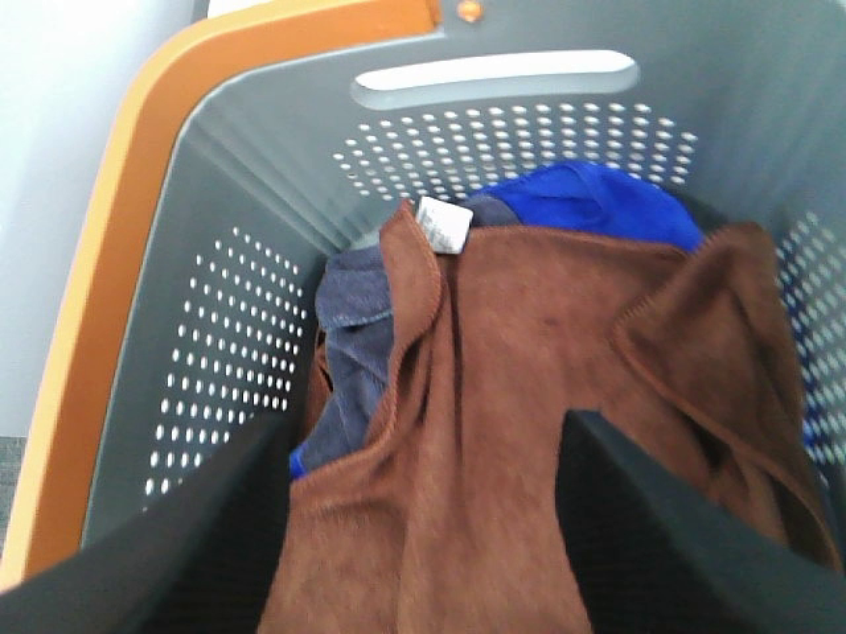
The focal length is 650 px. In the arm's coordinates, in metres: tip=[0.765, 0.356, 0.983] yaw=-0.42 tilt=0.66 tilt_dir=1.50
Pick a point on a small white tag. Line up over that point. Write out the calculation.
Small white tag: at (444, 225)
Spot straight below the gripper: (509, 456)
Error right in the image ≈ -0.032 m
Error up in the image ≈ 0.112 m
Image right, in the arm's axes = (cos(yaw), sin(yaw)) = (cos(-0.42), sin(-0.42)) = (0.913, -0.408)
Image up, in the arm's axes = (-sin(yaw), cos(yaw)) = (0.408, 0.913)
Move = error right · image right + error up · image up = -0.032 · (0.913, -0.408) + 0.112 · (0.408, 0.913) = (0.016, 0.115) m
Goal = tip + move = (0.765, 0.356) + (0.016, 0.115) = (0.781, 0.471) m
Distance to move = √(0.016² + 0.115²) = 0.116 m
Already lined up (within 0.02 m)? 0.116 ≥ 0.02, so no
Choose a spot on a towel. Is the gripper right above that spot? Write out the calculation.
Towel: at (530, 436)
Spot straight below the gripper: (509, 456)
Error right in the image ≈ 0.008 m
Error up in the image ≈ 0.008 m
Image right, in the arm's axes = (cos(yaw), sin(yaw)) = (cos(-0.42), sin(-0.42)) = (0.913, -0.408)
Image up, in the arm's axes = (-sin(yaw), cos(yaw)) = (0.408, 0.913)
Move = error right · image right + error up · image up = 0.008 · (0.913, -0.408) + 0.008 · (0.408, 0.913) = (0.011, 0.004) m
Goal = tip + move = (0.765, 0.356) + (0.011, 0.004) = (0.776, 0.360) m
Distance to move = √(0.011² + 0.004²) = 0.012 m
Lined up (within 0.02 m)? 0.012 < 0.02, so yes
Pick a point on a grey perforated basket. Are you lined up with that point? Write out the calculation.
Grey perforated basket: at (237, 264)
Spot straight below the gripper: (509, 456)
Error right in the image ≈ -0.125 m
Error up in the image ≈ 0.086 m
Image right, in the arm's axes = (cos(yaw), sin(yaw)) = (cos(-0.42), sin(-0.42)) = (0.913, -0.408)
Image up, in the arm's axes = (-sin(yaw), cos(yaw)) = (0.408, 0.913)
Move = error right · image right + error up · image up = -0.125 · (0.913, -0.408) + 0.086 · (0.408, 0.913) = (-0.079, 0.130) m
Goal = tip + move = (0.765, 0.356) + (-0.079, 0.130) = (0.686, 0.486) m
Distance to move = √((-0.079)² + 0.130²) = 0.152 m
Lined up (within 0.02 m)? 0.152 ≥ 0.02, so no
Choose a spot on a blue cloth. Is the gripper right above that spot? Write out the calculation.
Blue cloth: at (608, 198)
Spot straight below the gripper: (509, 456)
Error right in the image ≈ 0.048 m
Error up in the image ≈ 0.123 m
Image right, in the arm's axes = (cos(yaw), sin(yaw)) = (cos(-0.42), sin(-0.42)) = (0.913, -0.408)
Image up, in the arm's axes = (-sin(yaw), cos(yaw)) = (0.408, 0.913)
Move = error right · image right + error up · image up = 0.048 · (0.913, -0.408) + 0.123 · (0.408, 0.913) = (0.094, 0.093) m
Goal = tip + move = (0.765, 0.356) + (0.094, 0.093) = (0.859, 0.449) m
Distance to move = √(0.094² + 0.093²) = 0.132 m
Lined up (within 0.02 m)? 0.132 ≥ 0.02, so no
